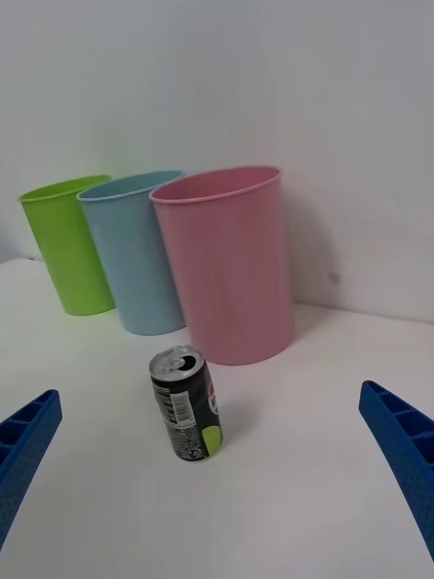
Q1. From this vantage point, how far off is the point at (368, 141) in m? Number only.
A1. 0.475

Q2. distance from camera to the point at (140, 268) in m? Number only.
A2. 0.571

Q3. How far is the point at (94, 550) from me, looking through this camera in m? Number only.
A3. 0.330

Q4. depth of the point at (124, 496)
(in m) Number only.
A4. 0.372

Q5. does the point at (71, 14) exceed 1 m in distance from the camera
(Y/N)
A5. N.

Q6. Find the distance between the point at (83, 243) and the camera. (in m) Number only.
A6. 0.666

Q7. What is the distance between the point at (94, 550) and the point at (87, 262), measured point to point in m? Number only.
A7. 0.454

